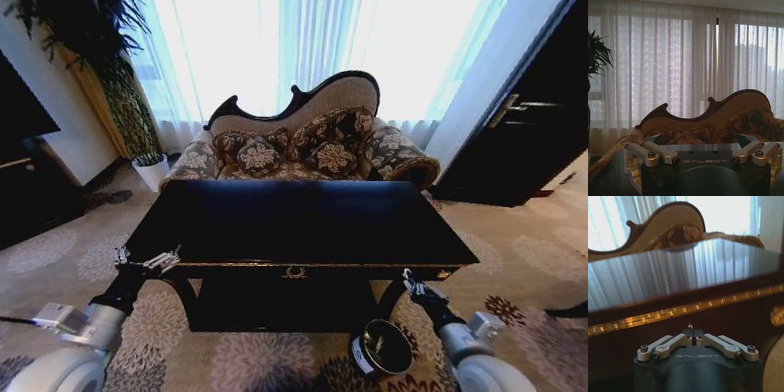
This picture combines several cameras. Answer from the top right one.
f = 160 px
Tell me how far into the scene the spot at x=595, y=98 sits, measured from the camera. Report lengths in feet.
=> Looking through the camera, the spot at x=595, y=98 is about 7.9 feet away.
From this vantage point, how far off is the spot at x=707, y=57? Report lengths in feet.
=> The spot at x=707, y=57 is at a depth of 8.3 feet.
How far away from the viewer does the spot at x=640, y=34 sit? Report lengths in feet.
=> In this image, the depth of the spot at x=640, y=34 is roughly 7.9 feet.
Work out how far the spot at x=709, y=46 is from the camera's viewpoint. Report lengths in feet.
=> The depth of the spot at x=709, y=46 is 8.3 feet.
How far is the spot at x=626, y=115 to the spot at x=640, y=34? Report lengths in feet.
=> A string stretched from the spot at x=626, y=115 to the spot at x=640, y=34 would measure 4.0 feet.
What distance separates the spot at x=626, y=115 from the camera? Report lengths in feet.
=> The picture puts the spot at x=626, y=115 at a depth of 7.9 feet.
